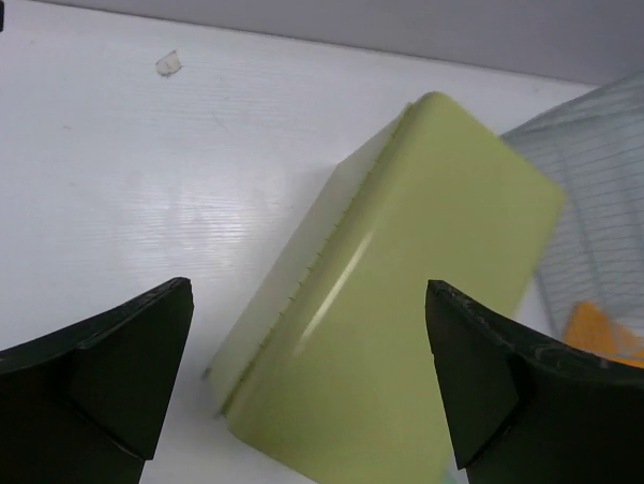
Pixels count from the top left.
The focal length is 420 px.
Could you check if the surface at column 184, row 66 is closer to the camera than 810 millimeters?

yes

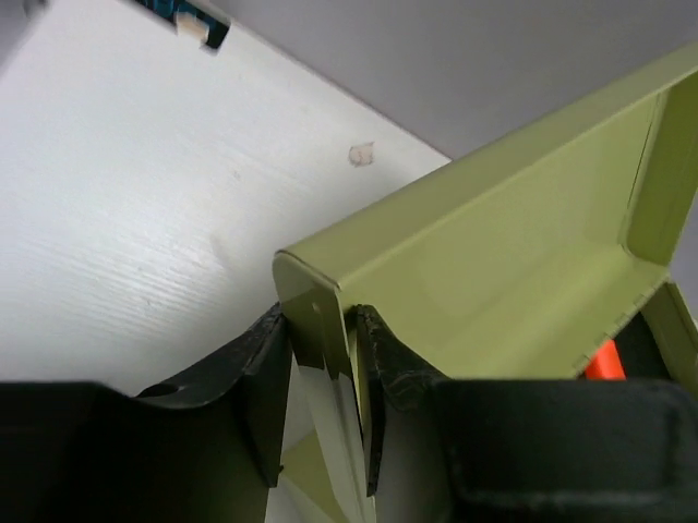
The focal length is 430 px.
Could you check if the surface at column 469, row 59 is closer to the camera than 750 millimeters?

yes

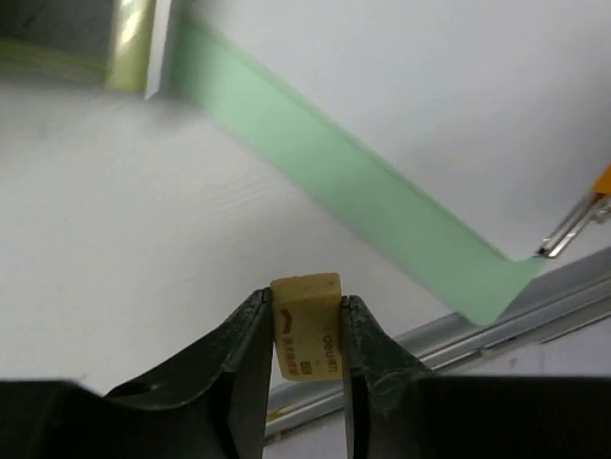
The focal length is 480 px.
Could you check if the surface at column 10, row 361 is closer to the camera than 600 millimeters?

yes

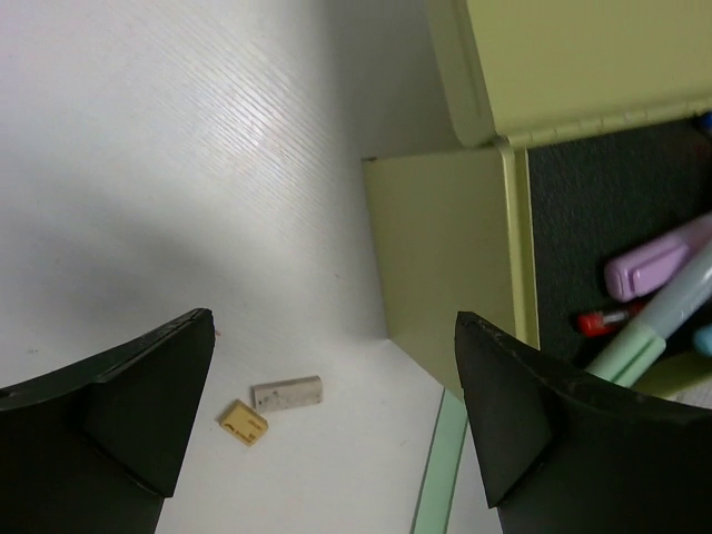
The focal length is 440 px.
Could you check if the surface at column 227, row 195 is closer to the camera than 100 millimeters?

no

